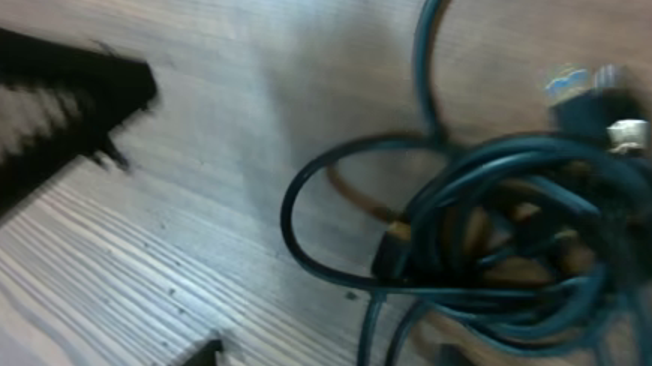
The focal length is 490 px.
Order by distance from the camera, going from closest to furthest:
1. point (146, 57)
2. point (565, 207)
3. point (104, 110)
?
1. point (104, 110)
2. point (565, 207)
3. point (146, 57)

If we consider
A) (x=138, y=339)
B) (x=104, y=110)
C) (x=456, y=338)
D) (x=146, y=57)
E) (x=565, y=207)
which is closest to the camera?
(x=104, y=110)

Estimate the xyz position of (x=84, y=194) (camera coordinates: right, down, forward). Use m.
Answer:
(-0.162, 0.008, 0.328)

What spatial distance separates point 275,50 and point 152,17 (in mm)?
87

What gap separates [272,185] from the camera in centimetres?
25.7

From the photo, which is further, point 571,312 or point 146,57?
point 146,57

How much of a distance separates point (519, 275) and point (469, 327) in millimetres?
32

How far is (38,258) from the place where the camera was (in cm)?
36.3

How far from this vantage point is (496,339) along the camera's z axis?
8.02 inches

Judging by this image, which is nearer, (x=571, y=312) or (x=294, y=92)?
(x=571, y=312)

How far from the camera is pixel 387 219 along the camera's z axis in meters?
0.229

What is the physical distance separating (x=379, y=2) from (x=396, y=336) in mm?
156

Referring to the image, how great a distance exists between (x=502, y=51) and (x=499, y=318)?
10.8 cm

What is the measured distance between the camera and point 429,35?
209 mm

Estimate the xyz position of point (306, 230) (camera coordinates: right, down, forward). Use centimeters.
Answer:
(-1.0, 2.4, 25.0)

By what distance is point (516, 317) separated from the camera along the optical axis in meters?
0.192

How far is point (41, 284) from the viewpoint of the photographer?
366 millimetres

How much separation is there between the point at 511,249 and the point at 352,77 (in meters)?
0.104

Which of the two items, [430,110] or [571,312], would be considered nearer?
[571,312]

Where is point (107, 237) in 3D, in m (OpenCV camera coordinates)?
(-0.145, 0.036, 0.323)

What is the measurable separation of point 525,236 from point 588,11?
0.290ft

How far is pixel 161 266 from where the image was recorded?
11.95 inches

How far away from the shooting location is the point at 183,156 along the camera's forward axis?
28.3 centimetres
